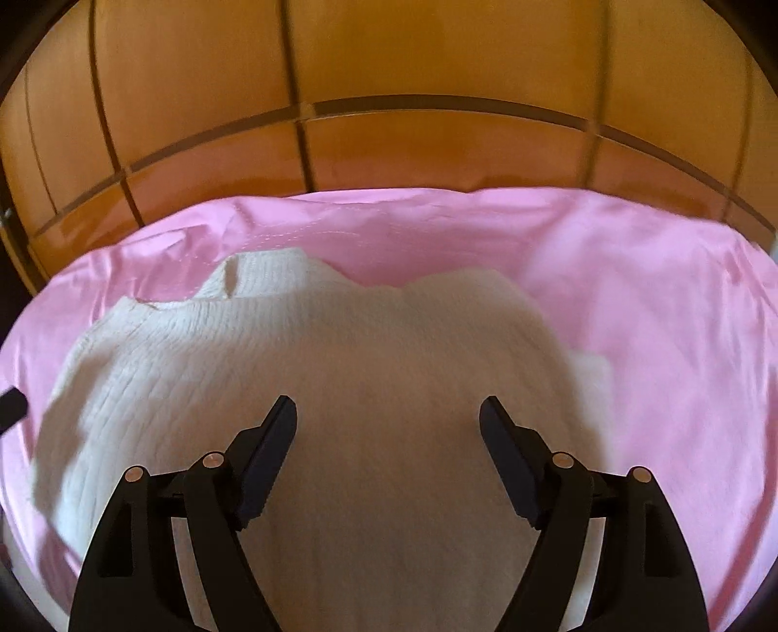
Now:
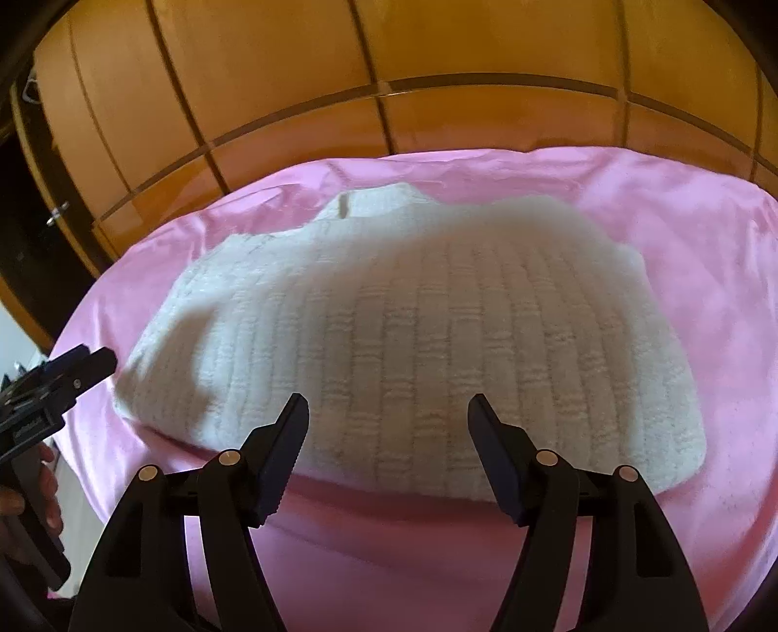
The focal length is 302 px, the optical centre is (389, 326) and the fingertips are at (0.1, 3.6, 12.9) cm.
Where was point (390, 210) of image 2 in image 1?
[283, 288]
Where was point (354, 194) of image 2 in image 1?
[245, 259]
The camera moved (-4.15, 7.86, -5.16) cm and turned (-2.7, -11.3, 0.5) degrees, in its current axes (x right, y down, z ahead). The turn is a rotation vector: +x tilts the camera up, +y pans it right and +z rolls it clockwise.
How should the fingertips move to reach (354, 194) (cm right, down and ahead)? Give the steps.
In image 1: (245, 259)
Lens distortion: too large to triangulate
Depth ≈ 29.9 cm
Right of the camera ≈ -3.7 cm
Down from the camera ≈ -14.1 cm
Offset = (right, down, depth) - fingertips = (-3.7, -14.1, 29.9) - (0.1, 3.6, 12.9) = (-3.8, -17.7, 17.0) cm
Between the fingers? no
